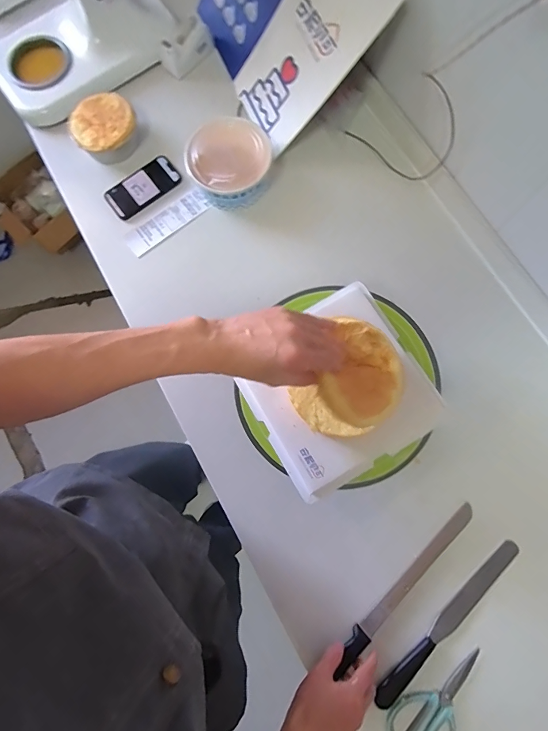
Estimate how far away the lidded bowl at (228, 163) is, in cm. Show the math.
Opposite edges: (227, 117), (227, 210)
True span across the view ≈ 17.5 cm
Apparent span = 210 − 117 = 93 px
Focal length ≈ 390 px
Distance from the camera = focal length × true span ÷ apparent span = 390 × 17.5 ÷ 93 = 73.4 cm
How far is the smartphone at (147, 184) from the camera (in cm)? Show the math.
Opposite edges: (112, 209), (173, 166)
True span across the view ≈ 14.9 cm
Apparent span = √((173 − 112)² + (209 − 166)²) = 75 px
Distance from the camera = focal length × true span ÷ apparent span = 390 × 14.9 ÷ 75 = 77.5 cm
